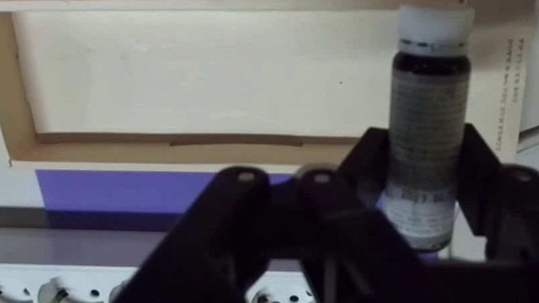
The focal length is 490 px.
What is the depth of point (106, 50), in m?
0.28
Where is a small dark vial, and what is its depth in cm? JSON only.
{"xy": [430, 124], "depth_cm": 15.2}
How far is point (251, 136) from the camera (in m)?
0.29
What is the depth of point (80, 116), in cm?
28.8
